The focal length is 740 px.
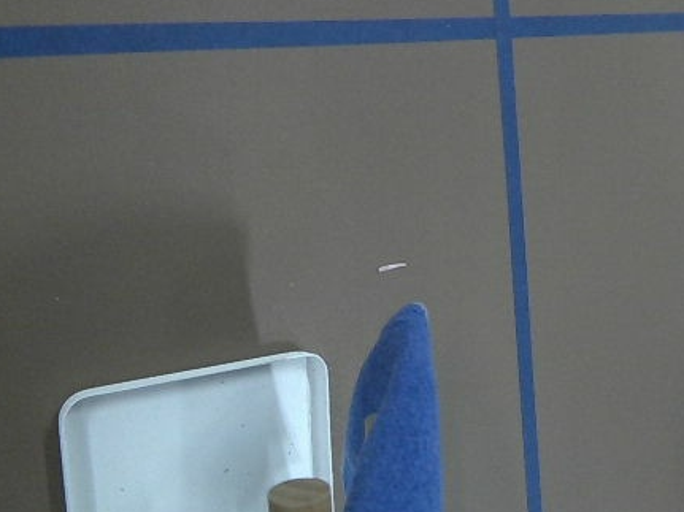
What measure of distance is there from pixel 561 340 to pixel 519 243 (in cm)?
6.2

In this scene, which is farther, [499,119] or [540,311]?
[540,311]

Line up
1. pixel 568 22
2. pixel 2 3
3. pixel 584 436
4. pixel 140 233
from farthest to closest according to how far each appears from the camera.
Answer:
pixel 584 436 → pixel 568 22 → pixel 140 233 → pixel 2 3

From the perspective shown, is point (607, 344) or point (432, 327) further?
point (607, 344)

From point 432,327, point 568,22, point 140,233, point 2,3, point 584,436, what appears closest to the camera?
point 2,3

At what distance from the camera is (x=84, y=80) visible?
0.874ft

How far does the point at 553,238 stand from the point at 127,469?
23.7cm

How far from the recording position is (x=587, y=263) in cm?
40.1

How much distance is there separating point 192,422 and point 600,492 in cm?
25.4

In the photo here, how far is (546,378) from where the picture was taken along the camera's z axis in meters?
0.392

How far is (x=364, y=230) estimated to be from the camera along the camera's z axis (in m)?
0.328

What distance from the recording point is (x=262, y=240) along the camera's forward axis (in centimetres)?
30.5

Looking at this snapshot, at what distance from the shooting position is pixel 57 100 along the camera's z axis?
26.2 cm

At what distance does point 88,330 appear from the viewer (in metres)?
0.273

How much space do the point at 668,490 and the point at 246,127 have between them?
1.146 ft

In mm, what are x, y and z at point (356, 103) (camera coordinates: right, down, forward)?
(6, -66, 322)

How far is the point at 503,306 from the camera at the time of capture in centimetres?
37.3

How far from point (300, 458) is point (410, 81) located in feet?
0.574

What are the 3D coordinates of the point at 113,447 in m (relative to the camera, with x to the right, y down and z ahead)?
(-0.086, 0.073, 0.280)

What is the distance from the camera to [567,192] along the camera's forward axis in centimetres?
38.9

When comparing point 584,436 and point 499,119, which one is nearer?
point 499,119

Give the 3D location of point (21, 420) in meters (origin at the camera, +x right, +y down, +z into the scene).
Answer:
(-0.114, 0.059, 0.264)

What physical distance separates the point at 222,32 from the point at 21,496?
18.8 centimetres
